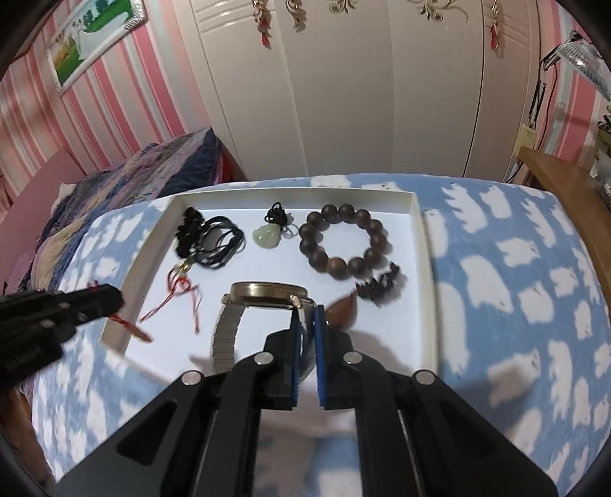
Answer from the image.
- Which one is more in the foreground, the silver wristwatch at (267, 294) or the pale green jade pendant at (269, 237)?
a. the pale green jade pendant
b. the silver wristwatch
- b
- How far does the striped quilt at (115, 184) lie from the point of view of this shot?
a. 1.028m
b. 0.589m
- a
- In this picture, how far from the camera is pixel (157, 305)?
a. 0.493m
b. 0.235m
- b
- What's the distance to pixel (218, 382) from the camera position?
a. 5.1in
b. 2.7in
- b
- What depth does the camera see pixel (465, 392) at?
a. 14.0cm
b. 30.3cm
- a
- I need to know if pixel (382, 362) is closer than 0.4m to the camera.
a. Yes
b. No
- a
